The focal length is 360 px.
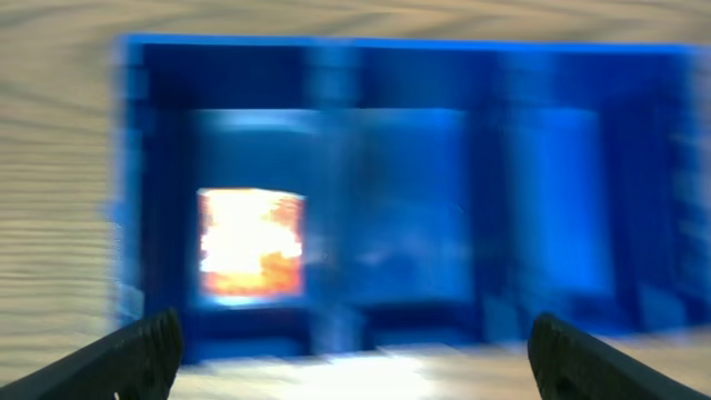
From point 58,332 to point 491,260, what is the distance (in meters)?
0.275

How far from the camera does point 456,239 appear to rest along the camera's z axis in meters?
0.252

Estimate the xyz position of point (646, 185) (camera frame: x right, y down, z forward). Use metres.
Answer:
(0.177, -0.009, 0.212)

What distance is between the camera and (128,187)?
0.508 feet

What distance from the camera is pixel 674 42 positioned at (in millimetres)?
291

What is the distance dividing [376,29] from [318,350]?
22.3cm

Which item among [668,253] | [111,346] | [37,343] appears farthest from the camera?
[37,343]

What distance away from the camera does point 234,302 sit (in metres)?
0.225

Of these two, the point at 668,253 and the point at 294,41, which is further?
the point at 668,253

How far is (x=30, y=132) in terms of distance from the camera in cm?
23.3

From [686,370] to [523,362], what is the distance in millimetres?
126

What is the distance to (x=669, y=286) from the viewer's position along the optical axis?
200 mm

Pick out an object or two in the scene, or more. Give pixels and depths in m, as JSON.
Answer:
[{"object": "orange candy", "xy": [252, 245], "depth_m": 0.225}]

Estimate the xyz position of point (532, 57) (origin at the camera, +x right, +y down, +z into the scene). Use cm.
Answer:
(9.9, -7.7, 19.0)

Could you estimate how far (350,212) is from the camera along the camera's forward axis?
0.806 feet

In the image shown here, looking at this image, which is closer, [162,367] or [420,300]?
[162,367]

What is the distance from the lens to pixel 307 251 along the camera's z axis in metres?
0.237

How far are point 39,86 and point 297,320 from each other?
0.754 ft
